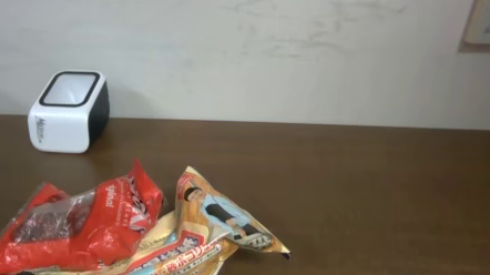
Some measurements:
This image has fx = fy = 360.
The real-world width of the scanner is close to 116 mm.
